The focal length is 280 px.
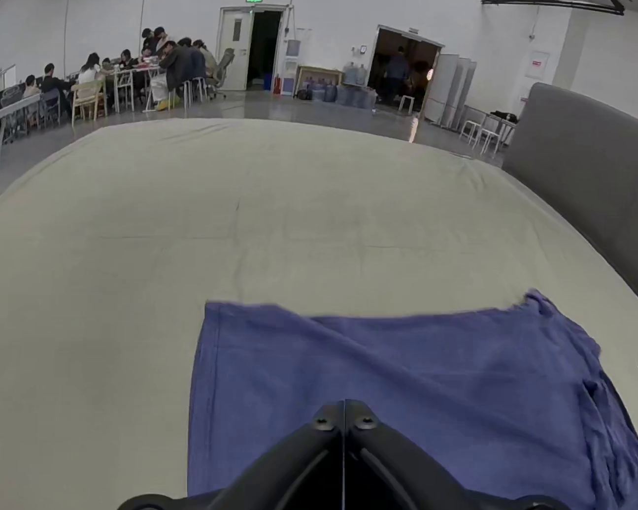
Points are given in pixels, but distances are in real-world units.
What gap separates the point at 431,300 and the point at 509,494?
10.33 inches

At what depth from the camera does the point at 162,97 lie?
3533 mm

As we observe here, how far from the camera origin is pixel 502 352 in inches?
11.10

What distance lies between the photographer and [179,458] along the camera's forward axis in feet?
0.562

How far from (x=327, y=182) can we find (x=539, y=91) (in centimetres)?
118.5

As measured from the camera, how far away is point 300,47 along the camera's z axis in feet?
17.196

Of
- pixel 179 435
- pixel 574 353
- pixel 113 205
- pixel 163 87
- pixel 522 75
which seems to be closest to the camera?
pixel 179 435

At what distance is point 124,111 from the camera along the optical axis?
3784mm

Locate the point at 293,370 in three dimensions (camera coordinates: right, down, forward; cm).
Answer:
(-2.5, 10.9, 24.9)

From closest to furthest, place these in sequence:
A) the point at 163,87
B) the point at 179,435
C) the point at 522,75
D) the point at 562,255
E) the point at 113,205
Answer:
the point at 179,435
the point at 113,205
the point at 562,255
the point at 163,87
the point at 522,75

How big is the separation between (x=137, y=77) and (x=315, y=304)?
5429 mm

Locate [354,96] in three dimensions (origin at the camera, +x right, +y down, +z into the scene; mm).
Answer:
(712, -3428, 5414)

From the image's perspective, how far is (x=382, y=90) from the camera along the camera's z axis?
649.4 cm

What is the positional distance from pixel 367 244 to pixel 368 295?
11.4 centimetres

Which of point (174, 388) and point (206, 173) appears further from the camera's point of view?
point (206, 173)

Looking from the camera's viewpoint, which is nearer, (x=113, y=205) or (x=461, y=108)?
(x=113, y=205)

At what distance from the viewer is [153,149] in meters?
0.705

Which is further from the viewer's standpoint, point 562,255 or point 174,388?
point 562,255

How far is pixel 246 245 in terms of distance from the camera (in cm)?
40.1

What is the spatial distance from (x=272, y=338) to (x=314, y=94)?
20.445ft

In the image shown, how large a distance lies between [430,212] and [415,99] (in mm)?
7909

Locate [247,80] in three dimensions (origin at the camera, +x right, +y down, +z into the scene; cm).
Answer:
(-179.1, -427.9, 595.9)

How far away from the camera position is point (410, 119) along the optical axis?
18.787 ft
